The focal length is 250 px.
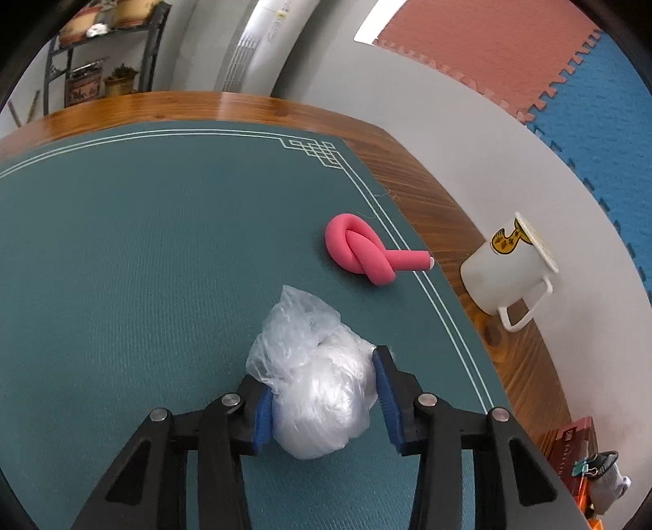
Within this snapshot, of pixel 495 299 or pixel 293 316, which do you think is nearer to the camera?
pixel 293 316

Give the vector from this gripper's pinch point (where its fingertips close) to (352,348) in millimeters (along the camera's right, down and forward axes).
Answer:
(10, -8, -26)

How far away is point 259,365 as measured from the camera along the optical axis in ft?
0.310

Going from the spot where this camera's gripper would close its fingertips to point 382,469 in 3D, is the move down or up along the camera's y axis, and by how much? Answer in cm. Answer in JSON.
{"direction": "down", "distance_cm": 6.2}

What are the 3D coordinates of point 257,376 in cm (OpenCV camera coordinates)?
(-2.9, 3.6, 9.2)

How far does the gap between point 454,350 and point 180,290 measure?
0.197 m

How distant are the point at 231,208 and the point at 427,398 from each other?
0.163 metres

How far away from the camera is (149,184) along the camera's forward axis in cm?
14.1

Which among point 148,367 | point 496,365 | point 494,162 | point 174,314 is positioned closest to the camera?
point 148,367

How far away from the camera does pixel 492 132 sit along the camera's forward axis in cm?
32.8

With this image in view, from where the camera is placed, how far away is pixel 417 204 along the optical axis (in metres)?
0.314

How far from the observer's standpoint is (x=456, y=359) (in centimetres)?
17.3

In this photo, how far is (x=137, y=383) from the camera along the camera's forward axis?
3.20 inches

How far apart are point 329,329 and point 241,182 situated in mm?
144

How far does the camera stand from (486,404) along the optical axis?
16.2 centimetres

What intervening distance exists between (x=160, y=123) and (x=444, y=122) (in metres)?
0.515

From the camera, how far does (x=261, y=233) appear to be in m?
0.160

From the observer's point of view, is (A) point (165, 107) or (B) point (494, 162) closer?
(A) point (165, 107)

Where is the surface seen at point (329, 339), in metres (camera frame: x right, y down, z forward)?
(0.000, 0.023, 0.105)

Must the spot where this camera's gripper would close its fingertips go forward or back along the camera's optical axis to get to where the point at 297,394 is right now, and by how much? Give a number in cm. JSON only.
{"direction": "back", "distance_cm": 4.4}

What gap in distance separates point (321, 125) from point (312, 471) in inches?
16.96

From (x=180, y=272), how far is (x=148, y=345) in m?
0.045

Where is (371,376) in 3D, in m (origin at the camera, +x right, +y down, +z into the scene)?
(0.018, 0.038, 0.099)

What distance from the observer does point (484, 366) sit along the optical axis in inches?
7.33

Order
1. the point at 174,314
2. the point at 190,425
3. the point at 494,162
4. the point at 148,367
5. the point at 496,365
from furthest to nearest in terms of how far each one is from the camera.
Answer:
the point at 494,162, the point at 496,365, the point at 174,314, the point at 148,367, the point at 190,425

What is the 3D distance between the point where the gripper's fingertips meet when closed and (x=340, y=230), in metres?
0.080

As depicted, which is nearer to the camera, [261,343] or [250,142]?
[261,343]
